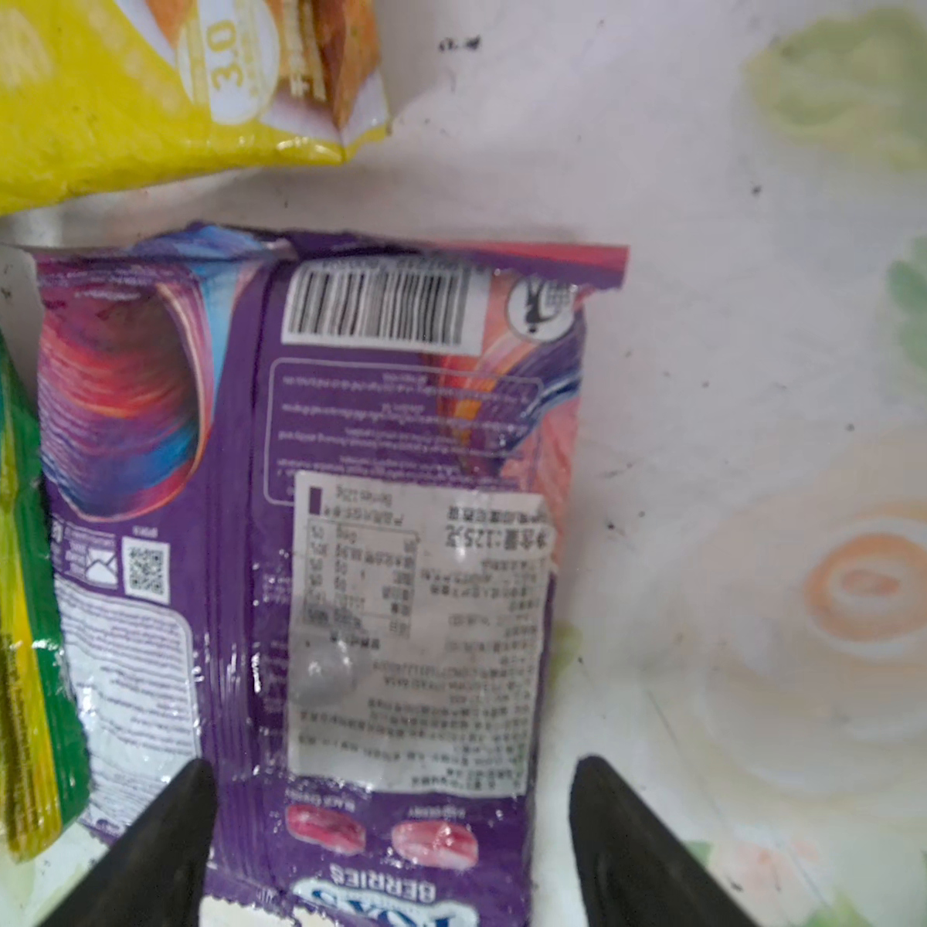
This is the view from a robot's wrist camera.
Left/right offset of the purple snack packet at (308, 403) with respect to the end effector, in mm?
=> left 16mm
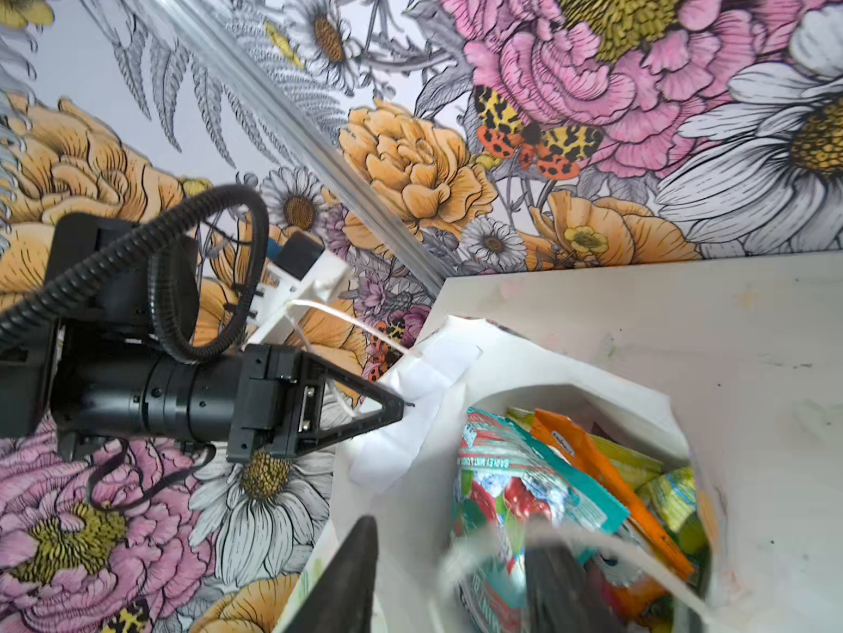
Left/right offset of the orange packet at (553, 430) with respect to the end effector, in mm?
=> right 73mm
